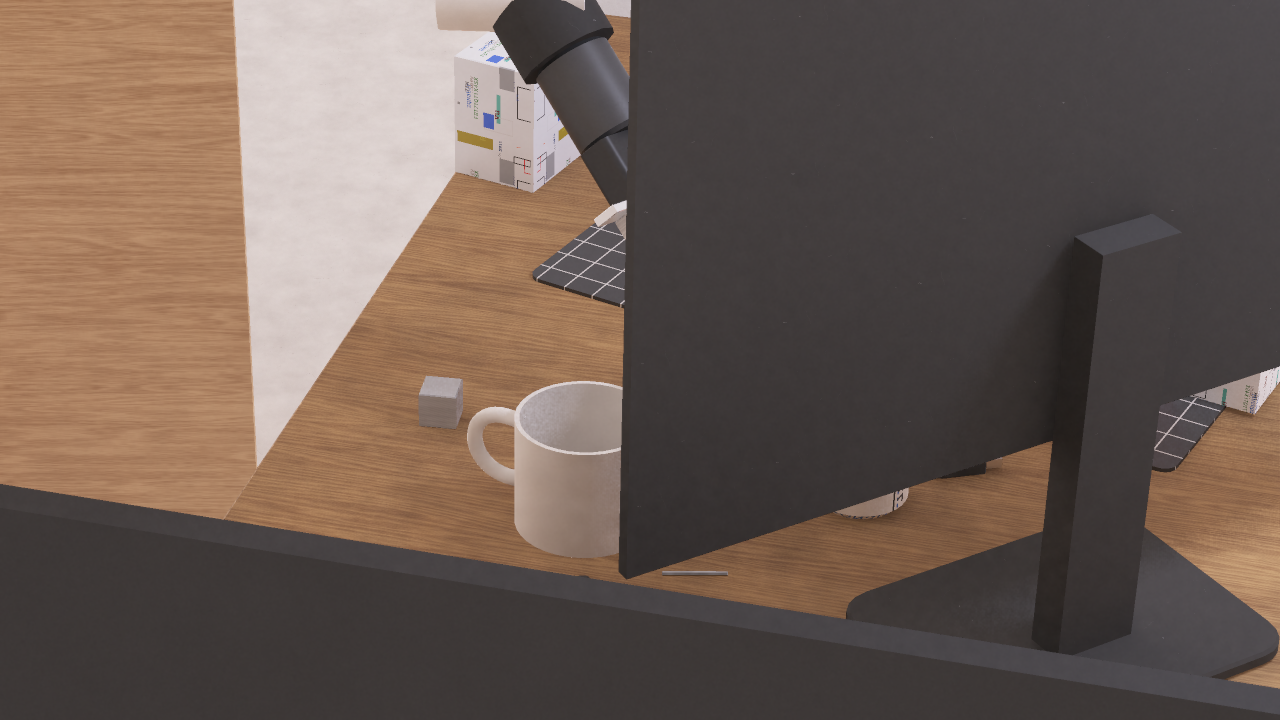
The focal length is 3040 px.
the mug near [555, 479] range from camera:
6.1 feet.
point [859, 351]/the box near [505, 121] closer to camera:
Point [859, 351].
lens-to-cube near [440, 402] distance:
6.5 feet.
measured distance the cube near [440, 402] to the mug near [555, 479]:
0.6 feet.
